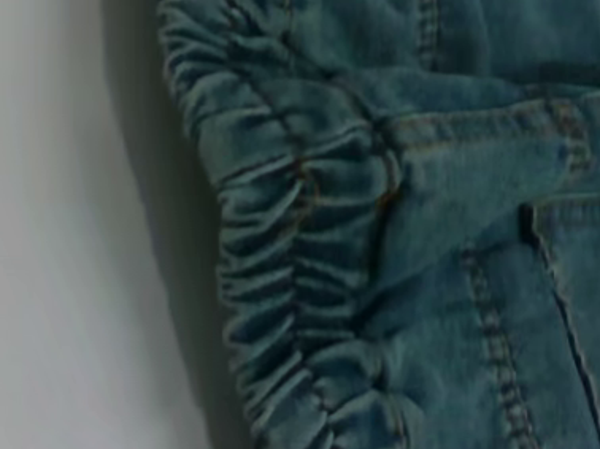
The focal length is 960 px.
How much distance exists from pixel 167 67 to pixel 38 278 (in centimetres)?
6.3

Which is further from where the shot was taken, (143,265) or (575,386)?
(575,386)

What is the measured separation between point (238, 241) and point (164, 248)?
0.024 meters

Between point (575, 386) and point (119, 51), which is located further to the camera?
point (575, 386)

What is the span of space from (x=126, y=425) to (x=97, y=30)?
0.096 m

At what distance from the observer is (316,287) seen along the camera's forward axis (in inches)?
9.50

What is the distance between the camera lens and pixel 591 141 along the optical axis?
30.9cm

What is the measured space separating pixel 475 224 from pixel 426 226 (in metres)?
0.026

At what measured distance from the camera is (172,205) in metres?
0.240

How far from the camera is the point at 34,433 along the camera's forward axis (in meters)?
0.199

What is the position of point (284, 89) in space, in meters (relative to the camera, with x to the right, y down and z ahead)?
(-0.004, -0.034, 0.241)

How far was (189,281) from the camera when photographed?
0.781 feet

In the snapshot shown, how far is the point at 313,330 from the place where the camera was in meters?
0.240

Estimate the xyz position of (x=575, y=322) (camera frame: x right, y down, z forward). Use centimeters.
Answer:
(8.8, 3.1, 32.5)

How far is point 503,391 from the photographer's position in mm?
291

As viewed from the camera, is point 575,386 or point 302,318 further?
point 575,386

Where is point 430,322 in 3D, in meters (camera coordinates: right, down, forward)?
(0.036, 0.027, 0.277)

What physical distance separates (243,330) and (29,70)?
7.8 centimetres

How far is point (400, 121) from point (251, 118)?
1.78 inches

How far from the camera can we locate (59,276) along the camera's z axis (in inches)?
8.34

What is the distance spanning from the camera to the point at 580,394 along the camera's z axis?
31.6cm
